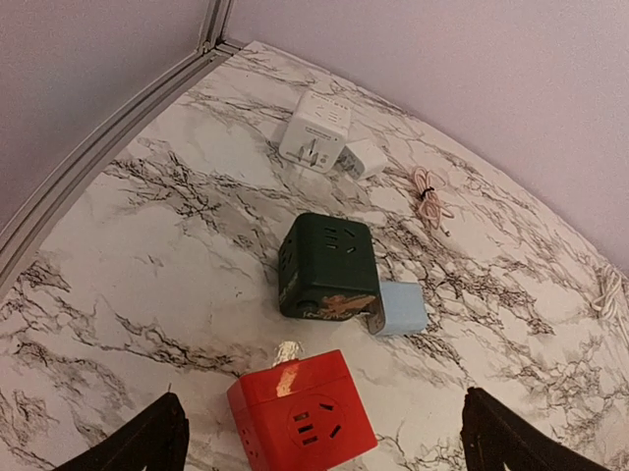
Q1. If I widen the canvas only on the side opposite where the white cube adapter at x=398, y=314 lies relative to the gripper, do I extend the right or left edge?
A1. Left

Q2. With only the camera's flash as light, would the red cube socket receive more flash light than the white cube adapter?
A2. Yes

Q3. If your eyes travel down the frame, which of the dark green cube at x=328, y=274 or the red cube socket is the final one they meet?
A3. The red cube socket

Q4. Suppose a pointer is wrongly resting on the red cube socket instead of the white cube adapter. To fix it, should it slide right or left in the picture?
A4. Right

